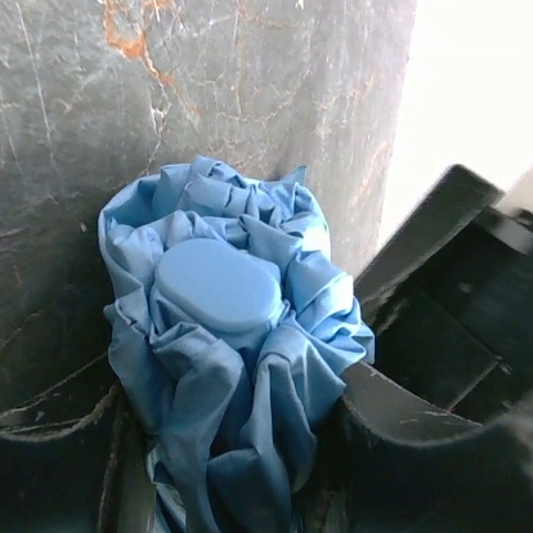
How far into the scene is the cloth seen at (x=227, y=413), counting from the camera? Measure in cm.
7.6
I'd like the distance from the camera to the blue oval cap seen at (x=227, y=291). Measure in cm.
8.0
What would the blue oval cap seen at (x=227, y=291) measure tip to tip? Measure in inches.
0.8
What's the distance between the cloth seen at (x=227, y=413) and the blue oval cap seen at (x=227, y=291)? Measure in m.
0.019
